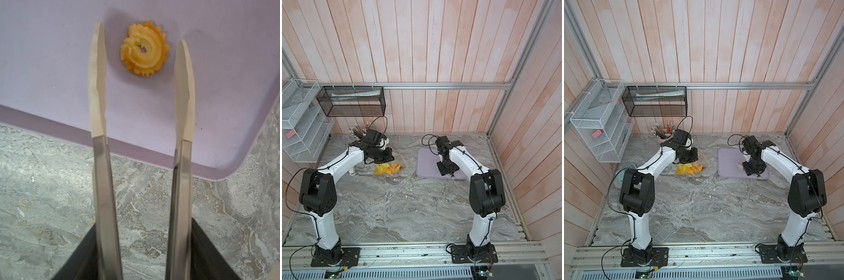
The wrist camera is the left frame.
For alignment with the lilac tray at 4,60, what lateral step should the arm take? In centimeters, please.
12.1 cm to the left, roughly.

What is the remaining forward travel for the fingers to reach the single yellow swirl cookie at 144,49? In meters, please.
Approx. 0.094 m.

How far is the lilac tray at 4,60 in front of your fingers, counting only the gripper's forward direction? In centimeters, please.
Around 7.6 cm forward.

